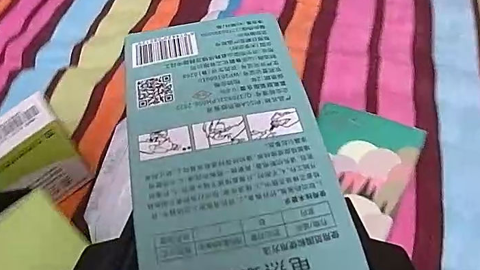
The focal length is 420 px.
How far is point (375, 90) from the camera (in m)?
0.23
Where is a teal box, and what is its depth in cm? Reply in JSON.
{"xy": [246, 234], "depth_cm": 8.3}
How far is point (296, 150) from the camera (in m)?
0.10
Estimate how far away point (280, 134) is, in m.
0.10
